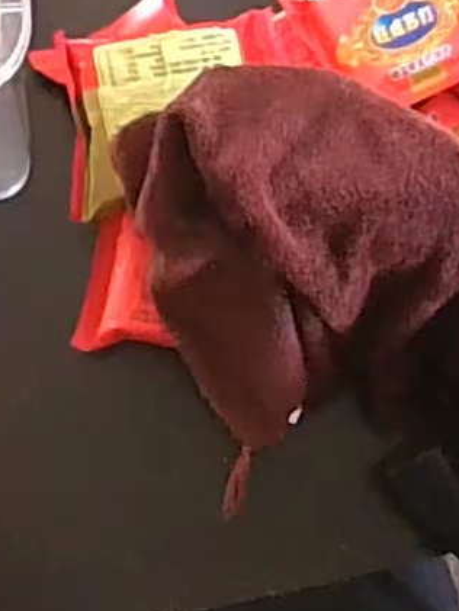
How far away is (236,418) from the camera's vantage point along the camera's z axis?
0.361m

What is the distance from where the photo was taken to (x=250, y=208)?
27.0 cm

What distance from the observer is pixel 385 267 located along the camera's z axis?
0.309 m

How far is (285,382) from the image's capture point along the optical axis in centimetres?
34.6

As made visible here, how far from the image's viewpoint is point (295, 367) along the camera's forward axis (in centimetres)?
34.4

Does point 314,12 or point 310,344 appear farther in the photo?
point 314,12

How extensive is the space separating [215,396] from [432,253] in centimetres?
11.0

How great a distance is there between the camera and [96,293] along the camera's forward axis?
0.372 metres

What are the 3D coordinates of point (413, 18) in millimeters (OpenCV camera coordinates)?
(77, -120, 375)

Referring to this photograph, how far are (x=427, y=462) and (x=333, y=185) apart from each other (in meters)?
0.130

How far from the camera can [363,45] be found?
377 millimetres

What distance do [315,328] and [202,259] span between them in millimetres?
52

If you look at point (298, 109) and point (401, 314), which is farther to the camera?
point (401, 314)

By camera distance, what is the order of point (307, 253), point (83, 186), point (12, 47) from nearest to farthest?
point (12, 47)
point (307, 253)
point (83, 186)

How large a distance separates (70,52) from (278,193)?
0.146 meters

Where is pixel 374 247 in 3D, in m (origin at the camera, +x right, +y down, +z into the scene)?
(0.049, -0.019, 0.298)

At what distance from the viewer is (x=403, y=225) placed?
0.957 ft

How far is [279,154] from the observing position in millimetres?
280

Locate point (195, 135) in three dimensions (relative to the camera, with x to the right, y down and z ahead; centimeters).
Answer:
(-1.0, -5.2, 27.4)

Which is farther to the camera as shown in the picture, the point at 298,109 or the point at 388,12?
the point at 388,12

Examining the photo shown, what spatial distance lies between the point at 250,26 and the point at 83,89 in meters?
0.079

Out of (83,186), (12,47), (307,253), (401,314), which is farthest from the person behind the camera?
(83,186)
